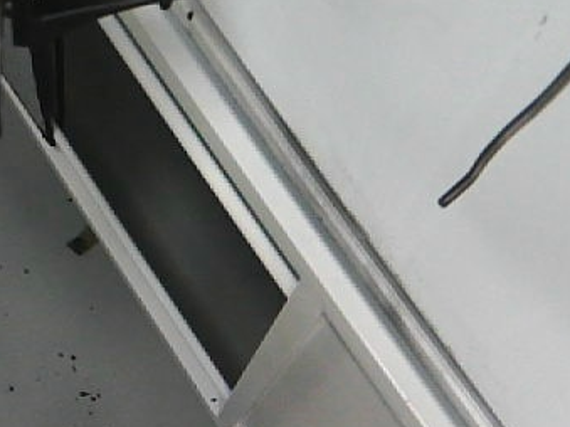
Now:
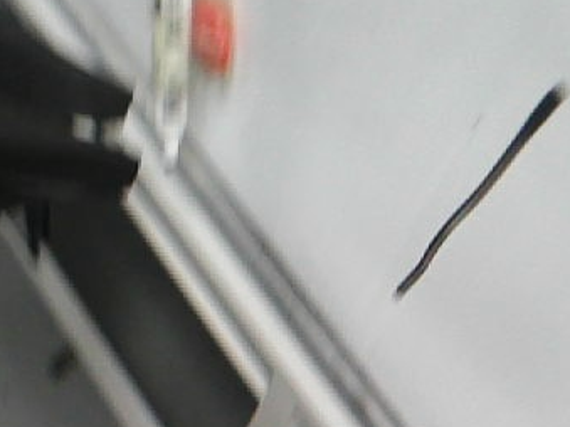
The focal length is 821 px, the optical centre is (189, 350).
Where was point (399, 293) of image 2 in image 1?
[444, 202]
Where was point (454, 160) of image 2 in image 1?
[516, 64]
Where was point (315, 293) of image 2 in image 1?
[348, 195]
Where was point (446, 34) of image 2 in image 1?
out of view
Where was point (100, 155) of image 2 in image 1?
moved
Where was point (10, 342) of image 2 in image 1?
[28, 214]
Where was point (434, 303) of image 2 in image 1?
[481, 217]
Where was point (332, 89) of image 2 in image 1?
out of view
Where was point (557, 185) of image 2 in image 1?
out of view
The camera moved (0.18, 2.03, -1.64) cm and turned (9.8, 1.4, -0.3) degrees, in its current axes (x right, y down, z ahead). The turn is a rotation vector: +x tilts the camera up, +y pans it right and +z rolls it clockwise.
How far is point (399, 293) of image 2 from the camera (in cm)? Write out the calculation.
In image 1: (444, 202)
Lens distortion: small
Corrected for the turn = (444, 202) rotated by (-9.8, -1.4, 0.3) degrees = (419, 346)
Disparity in y = 346 - 293 = 53 px
Pixels from centre = 346 - 350 = -4 px
Depth = (focal length · move down - pixels from centre · move ahead) / disparity = (821 · 2.03 - (-4) · (-1.64)) / 53 = (1666.63 - 6.56) / 53 = 1660.07 / 53 = 31.3 cm
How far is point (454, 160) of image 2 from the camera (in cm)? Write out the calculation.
In image 1: (516, 64)
Lens distortion: small
Corrected for the turn = (516, 64) rotated by (-9.8, -1.4, 0.3) degrees = (481, 217)
Disparity in y = 217 - 160 = 57 px
Pixels from centre = 217 - 350 = -133 px
Depth = (focal length · move down - pixels from centre · move ahead) / disparity = (821 · 2.03 - (-133) · (-1.64)) / 57 = (1666.63 - 218.12) / 57 = 1448.51 / 57 = 25.4 cm
